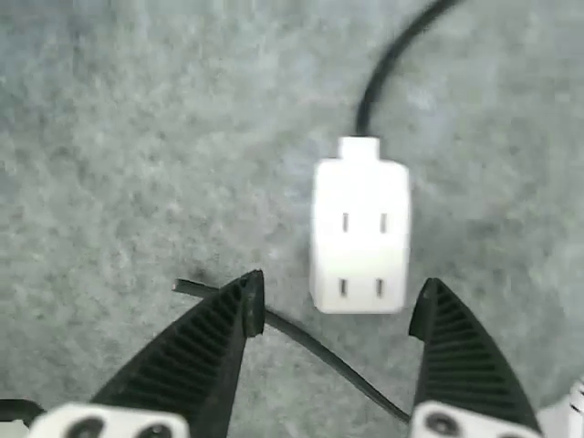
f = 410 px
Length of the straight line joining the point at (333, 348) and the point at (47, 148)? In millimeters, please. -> Around 126 mm.
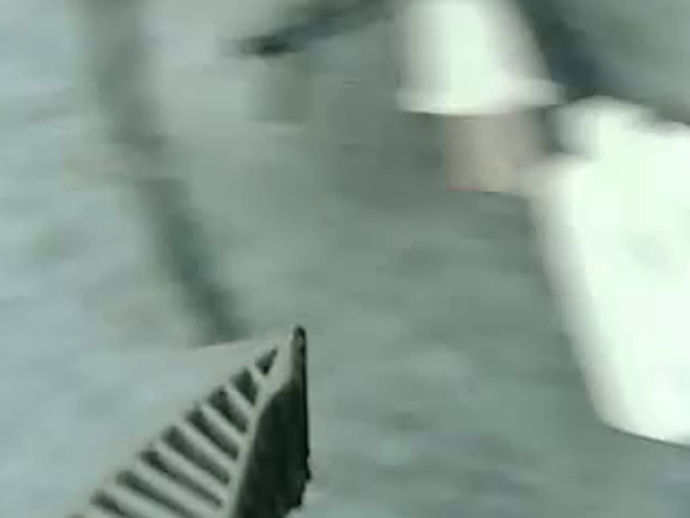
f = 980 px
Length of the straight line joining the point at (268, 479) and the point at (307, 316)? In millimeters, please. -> Around 77 mm.
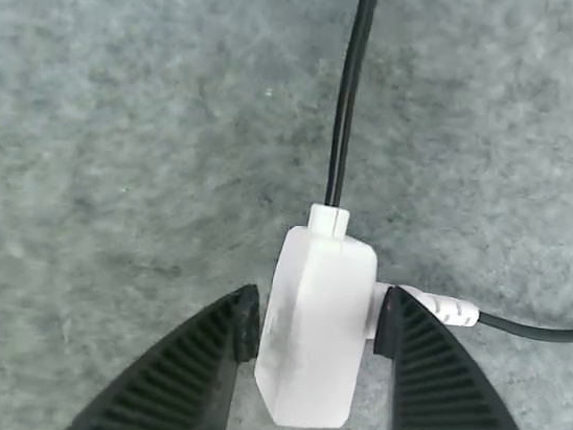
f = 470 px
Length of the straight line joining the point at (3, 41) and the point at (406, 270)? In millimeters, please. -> Around 134 mm.
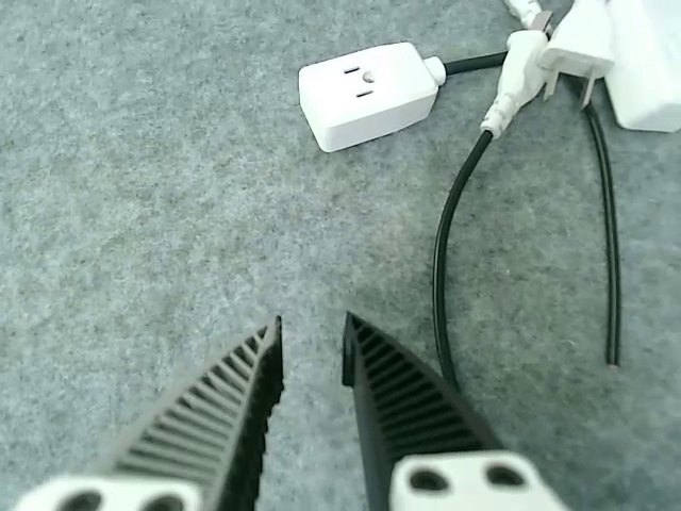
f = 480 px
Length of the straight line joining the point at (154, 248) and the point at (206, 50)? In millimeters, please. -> Around 101 mm.
